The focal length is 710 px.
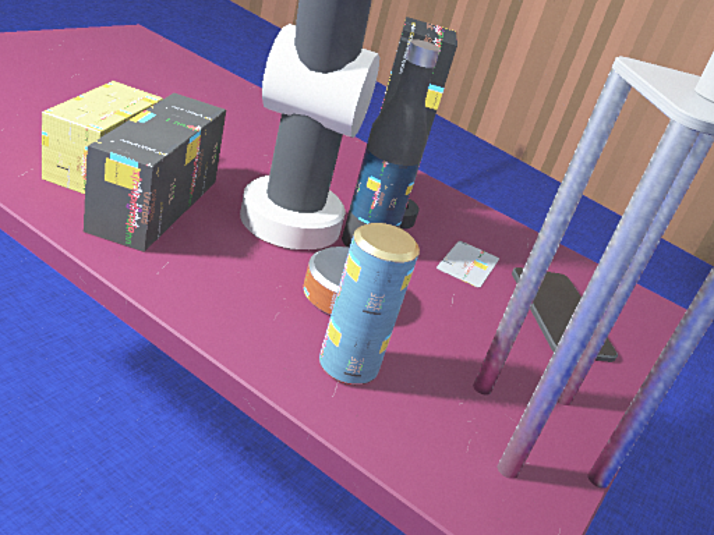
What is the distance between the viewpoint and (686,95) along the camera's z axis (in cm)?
43.4

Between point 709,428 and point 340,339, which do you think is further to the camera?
point 709,428

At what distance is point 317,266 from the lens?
2.220 ft

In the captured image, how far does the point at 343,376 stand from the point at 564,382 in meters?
0.183

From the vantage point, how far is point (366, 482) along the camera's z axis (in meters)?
0.527

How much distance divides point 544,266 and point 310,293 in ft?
0.750

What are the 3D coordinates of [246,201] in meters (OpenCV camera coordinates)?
(-0.118, -0.071, 0.760)

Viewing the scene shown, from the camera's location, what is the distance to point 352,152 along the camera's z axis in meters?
1.019

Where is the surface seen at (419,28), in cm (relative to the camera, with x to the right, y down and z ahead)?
(7.2, -27.8, 82.3)

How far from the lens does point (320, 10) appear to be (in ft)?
2.062

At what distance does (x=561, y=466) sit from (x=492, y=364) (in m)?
0.100

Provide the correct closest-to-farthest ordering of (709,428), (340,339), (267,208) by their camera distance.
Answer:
(340,339) → (267,208) → (709,428)

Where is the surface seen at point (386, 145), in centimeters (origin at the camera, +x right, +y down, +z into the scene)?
(3.0, -12.4, 71.7)

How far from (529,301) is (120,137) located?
405 mm

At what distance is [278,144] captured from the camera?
2.413ft

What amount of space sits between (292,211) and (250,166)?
0.173m

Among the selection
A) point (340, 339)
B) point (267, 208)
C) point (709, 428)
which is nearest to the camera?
point (340, 339)

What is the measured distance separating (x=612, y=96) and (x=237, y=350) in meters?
0.356

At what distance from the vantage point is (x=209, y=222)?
765 mm

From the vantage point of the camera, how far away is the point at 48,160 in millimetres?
742

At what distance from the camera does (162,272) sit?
0.670 m

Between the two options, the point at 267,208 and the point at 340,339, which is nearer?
the point at 340,339
